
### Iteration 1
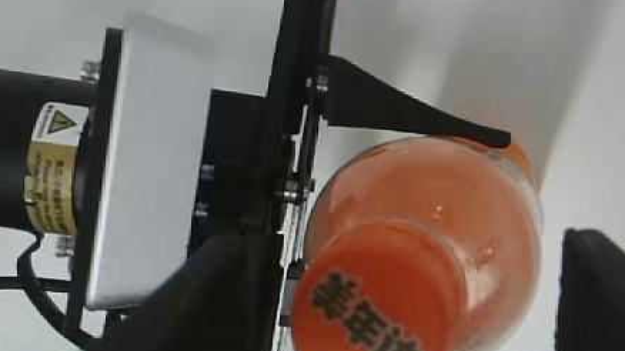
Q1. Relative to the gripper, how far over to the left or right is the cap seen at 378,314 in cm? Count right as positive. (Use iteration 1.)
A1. -0.4


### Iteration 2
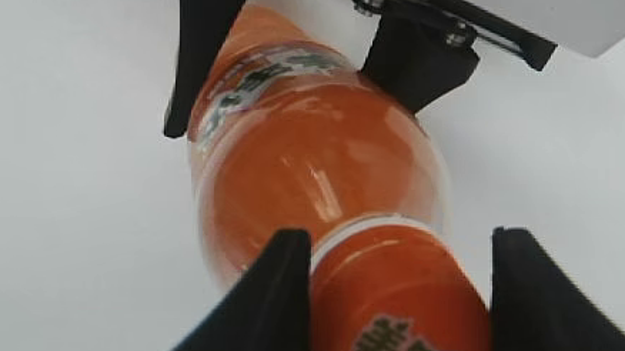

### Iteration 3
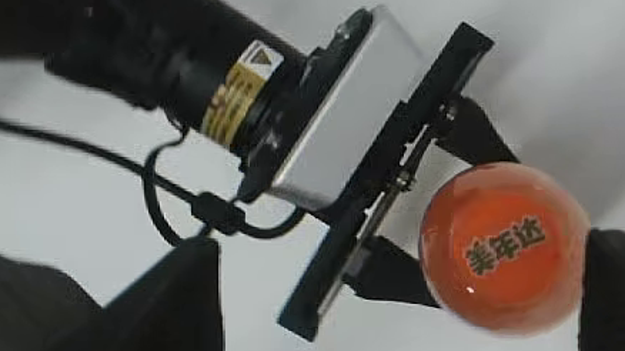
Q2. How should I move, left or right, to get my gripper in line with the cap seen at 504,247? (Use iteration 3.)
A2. right

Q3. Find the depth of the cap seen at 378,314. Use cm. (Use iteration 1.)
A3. 11.7

